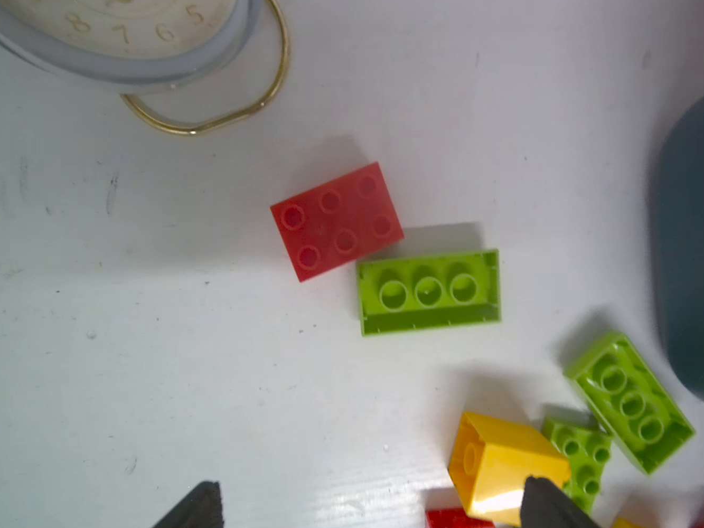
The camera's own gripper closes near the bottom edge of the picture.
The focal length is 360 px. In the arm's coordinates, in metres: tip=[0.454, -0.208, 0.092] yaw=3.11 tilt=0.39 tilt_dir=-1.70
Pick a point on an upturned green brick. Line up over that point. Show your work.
Upturned green brick: pixel (428, 292)
Where the gripper would land: (364, 395)
Error right in the image ≈ 0.029 m
Error up in the image ≈ 0.048 m
Image right, in the arm's axes = (cos(yaw), sin(yaw)) = (cos(3.11), sin(3.11)) = (-1.000, 0.032)
Image up, in the arm's axes = (-sin(yaw), cos(yaw)) = (-0.032, -1.000)
Move = error right × image right + error up × image up = 0.029 × (-1.000, 0.032) + 0.048 × (-0.032, -1.000) = (-0.031, -0.047) m
Target = tip + move = (0.454, -0.208) + (-0.031, -0.047) = (0.423, -0.255) m
Distance to move = √((-0.031)² + (-0.047)²) = 0.056 m
Lined up before the move (within 0.02 m)? 0.056 ≥ 0.02, so no
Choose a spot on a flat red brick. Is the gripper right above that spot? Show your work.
Flat red brick: pixel (337, 222)
Where the gripper would land: (364, 395)
Error right in the image ≈ -0.011 m
Error up in the image ≈ 0.076 m
Image right, in the arm's axes = (cos(yaw), sin(yaw)) = (cos(3.11), sin(3.11)) = (-1.000, 0.032)
Image up, in the arm's axes = (-sin(yaw), cos(yaw)) = (-0.032, -1.000)
Move = error right × image right + error up × image up = -0.011 × (-1.000, 0.032) + 0.076 × (-0.032, -1.000) = (0.009, -0.076) m
Target = tip + move = (0.454, -0.208) + (0.009, -0.076) = (0.463, -0.284) m
Distance to move = √(0.009² + (-0.076)²) = 0.077 m
Lined up (within 0.02 m)? 0.077 ≥ 0.02, so no
